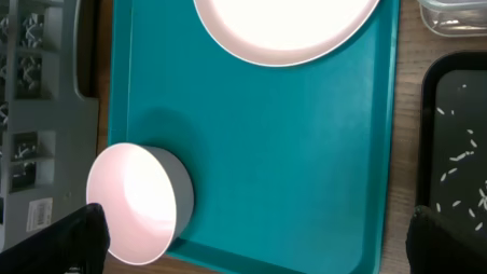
**Question:** Quick sanity check: is the smaller pink dish located at (140, 188) closer than 9 inches to the end effector tips?
**Answer:** No.

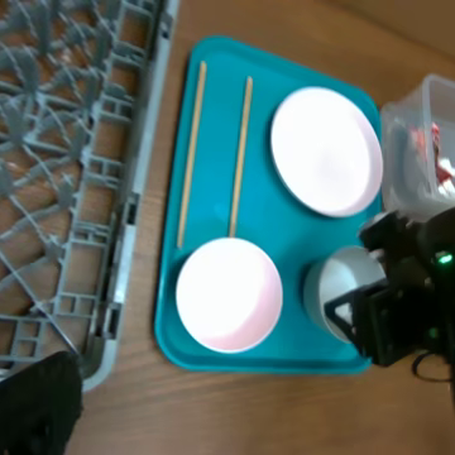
**Question:** Quick sanity check: is the dish rack located at (15, 84) closer than 24 inches to the end effector tips?
**Answer:** Yes.

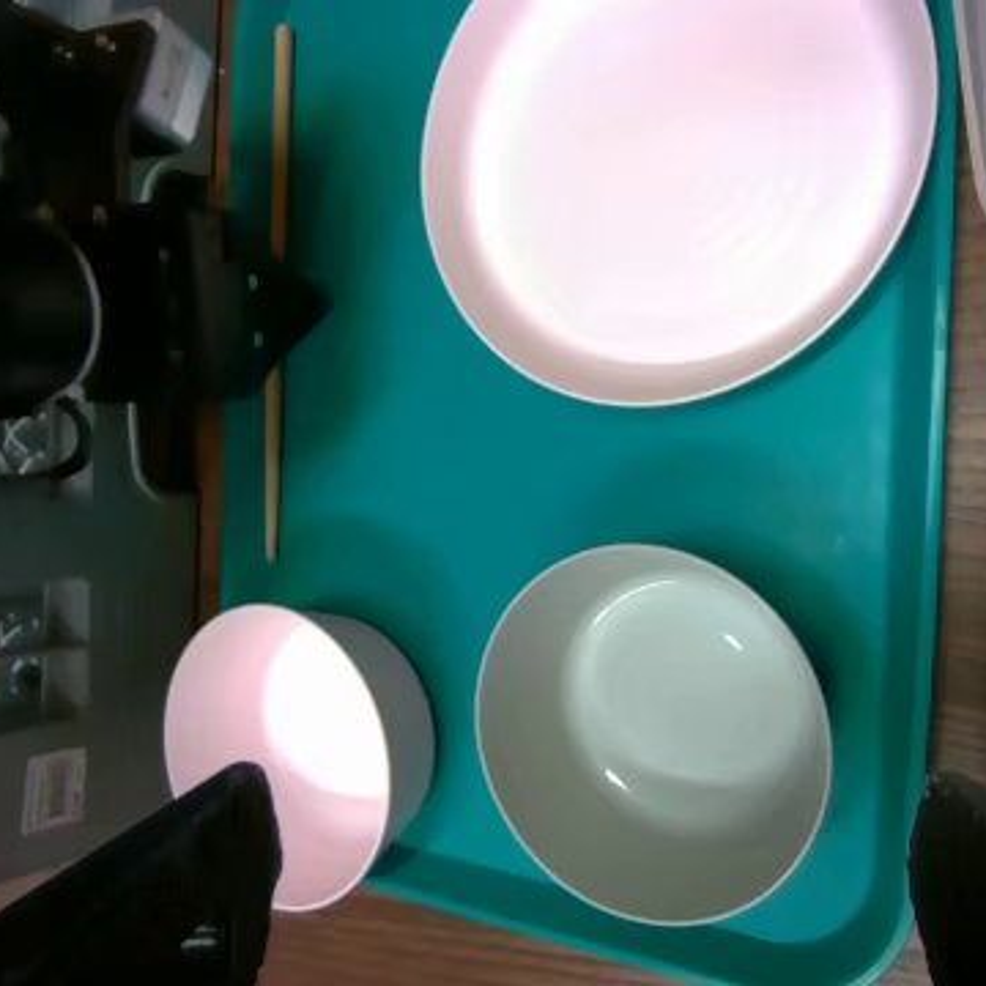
**Question:** Quick sanity check: is the smaller pink dish located at (297, 699) closer than 30 inches to the end effector tips?
**Answer:** Yes.

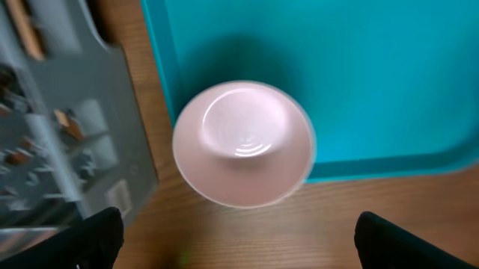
**Question:** Quick sanity check: is the dish rack located at (77, 168) closer than 11 inches to the end effector tips?
**Answer:** Yes.

